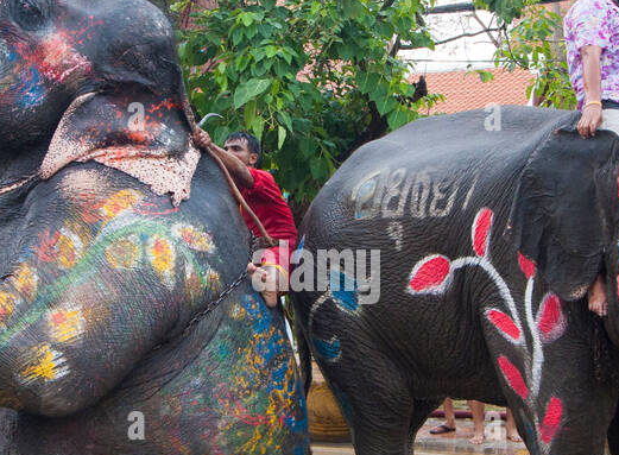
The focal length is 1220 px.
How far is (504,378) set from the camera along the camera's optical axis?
13.4ft

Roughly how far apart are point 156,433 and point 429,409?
1649mm

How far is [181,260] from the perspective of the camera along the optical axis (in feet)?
11.5

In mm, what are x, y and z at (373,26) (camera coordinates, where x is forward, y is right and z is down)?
(8887, 460, -1426)

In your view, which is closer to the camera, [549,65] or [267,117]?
[267,117]

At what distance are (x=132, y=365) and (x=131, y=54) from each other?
989 millimetres

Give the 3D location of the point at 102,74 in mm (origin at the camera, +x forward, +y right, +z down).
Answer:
(3737, -622, -458)

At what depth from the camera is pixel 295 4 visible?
896 centimetres

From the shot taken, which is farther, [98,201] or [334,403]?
[334,403]

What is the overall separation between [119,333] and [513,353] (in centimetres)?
140

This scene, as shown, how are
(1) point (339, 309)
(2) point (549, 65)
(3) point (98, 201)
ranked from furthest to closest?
(2) point (549, 65) > (1) point (339, 309) > (3) point (98, 201)

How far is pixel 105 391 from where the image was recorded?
131 inches

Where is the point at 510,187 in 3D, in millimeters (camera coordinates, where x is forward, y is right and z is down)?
(4135, 676, -134)

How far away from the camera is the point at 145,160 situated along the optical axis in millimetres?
3662

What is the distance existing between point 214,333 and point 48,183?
2.14 ft

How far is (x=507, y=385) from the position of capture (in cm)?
408

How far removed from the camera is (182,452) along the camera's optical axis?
3.54 meters

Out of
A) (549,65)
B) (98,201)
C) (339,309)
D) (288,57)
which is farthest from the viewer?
(549,65)

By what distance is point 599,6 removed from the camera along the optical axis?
14.0 feet

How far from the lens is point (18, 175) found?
12.4 feet

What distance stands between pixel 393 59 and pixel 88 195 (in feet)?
19.1

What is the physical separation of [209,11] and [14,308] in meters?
6.45

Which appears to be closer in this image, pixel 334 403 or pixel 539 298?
pixel 539 298
